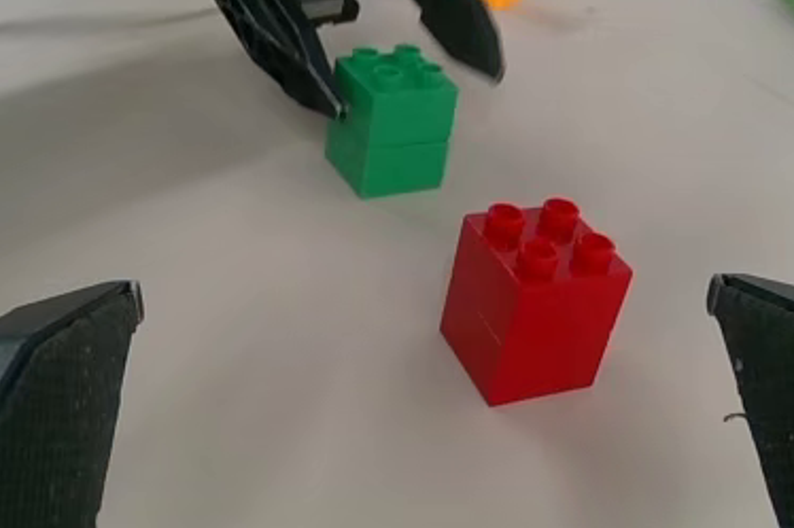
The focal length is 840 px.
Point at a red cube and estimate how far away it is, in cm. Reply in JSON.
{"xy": [538, 280], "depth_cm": 19.1}
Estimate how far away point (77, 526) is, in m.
0.08
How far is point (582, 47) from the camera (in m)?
0.44
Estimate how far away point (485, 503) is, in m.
0.18
